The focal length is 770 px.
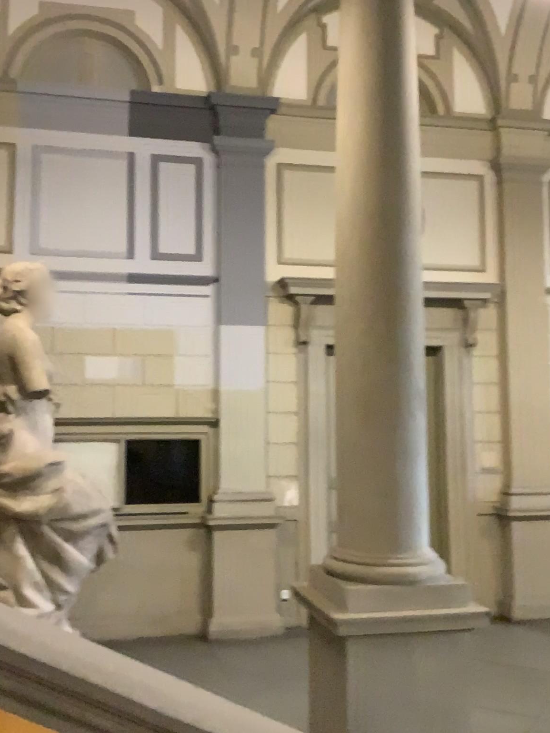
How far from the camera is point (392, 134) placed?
4.57 m

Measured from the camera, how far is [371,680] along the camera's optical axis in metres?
4.16

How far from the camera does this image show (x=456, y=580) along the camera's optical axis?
4304 millimetres

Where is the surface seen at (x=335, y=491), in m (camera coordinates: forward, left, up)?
(4.46, -0.35, -0.73)

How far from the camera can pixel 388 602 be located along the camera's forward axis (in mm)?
4160

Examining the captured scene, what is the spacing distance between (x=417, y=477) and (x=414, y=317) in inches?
36.7

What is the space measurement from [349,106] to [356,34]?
432 millimetres

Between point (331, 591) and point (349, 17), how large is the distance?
341 cm

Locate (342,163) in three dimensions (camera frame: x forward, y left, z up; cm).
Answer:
(459, -41, 122)

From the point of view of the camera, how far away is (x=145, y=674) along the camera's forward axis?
5.42 feet

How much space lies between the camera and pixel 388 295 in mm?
4446

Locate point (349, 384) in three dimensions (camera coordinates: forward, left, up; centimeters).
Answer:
(447, -43, -11)

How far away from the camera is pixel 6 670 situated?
1453 mm

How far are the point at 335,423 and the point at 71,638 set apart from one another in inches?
117

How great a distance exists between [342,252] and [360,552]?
174cm

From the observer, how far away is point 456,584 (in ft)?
14.1

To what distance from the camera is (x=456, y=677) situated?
4.24 meters
